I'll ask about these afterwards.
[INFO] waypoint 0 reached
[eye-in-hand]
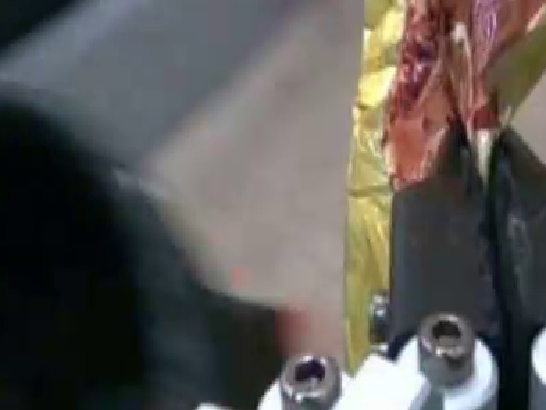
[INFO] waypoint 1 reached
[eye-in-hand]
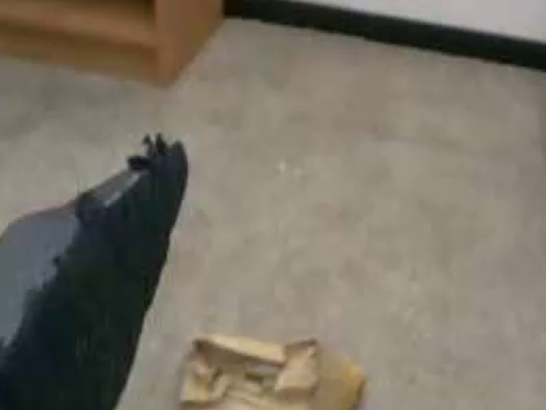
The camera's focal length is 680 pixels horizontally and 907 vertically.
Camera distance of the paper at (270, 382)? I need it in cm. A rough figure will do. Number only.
70

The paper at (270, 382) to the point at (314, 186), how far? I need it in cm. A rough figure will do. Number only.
38

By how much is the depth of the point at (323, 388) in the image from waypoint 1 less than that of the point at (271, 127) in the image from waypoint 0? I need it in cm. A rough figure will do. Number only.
31

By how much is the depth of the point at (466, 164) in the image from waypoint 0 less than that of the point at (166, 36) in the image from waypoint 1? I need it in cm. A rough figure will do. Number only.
112

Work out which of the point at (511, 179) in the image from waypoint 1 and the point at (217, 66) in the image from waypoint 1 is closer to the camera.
point at (511, 179) in the image from waypoint 1

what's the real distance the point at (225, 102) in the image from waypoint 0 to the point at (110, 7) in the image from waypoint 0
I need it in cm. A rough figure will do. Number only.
20

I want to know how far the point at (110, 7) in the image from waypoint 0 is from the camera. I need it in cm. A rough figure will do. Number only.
95

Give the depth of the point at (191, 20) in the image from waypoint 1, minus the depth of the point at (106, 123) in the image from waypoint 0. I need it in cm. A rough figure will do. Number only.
35

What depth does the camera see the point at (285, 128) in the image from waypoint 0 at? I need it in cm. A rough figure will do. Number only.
98

